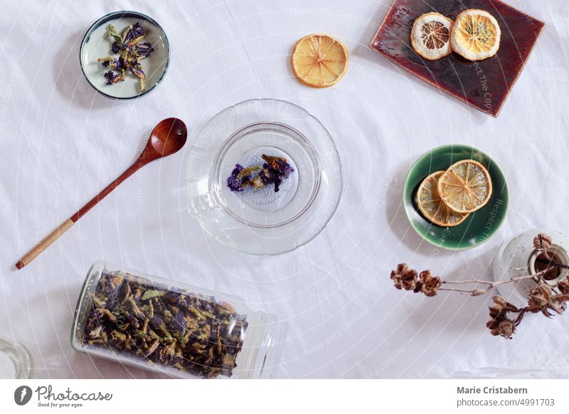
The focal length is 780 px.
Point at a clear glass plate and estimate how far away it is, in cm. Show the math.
Pixel: (264, 204)
Edge pixels: (235, 248), (293, 104)
Apparent span = sqrt((293 - 235)^2 + (248 - 104)^2) = 155 px
Real span: about 14.9 cm
Distance = focal length * real span / apparent span = 780 * 14.9 / 155 = 75.0 cm
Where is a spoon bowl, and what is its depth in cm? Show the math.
Pixel: (168, 137)
Edge pixels: (149, 160), (183, 122)
Apparent span = sqrt((183 - 149)^2 + (160 - 122)^2) = 51 px
Real span: about 4.8 cm
Distance = focal length * real span / apparent span = 780 * 4.8 / 51 = 73.4 cm
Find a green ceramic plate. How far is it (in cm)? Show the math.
Pixel: (476, 219)
Edge pixels: (425, 154), (484, 241)
Apparent span = sqrt((484 - 425)^2 + (241 - 154)^2) = 105 px
Real span: about 10.0 cm
Distance = focal length * real span / apparent span = 780 * 10.0 / 105 = 74.3 cm
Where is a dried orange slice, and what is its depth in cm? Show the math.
Pixel: (319, 60)
Edge pixels: (290, 60), (348, 60)
Apparent span = 348 - 290 = 58 px
Real span: about 5.6 cm
Distance = focal length * real span / apparent span = 780 * 5.6 / 58 = 75.3 cm
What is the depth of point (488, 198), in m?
0.721
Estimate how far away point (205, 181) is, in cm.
74.9
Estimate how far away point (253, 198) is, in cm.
74.9
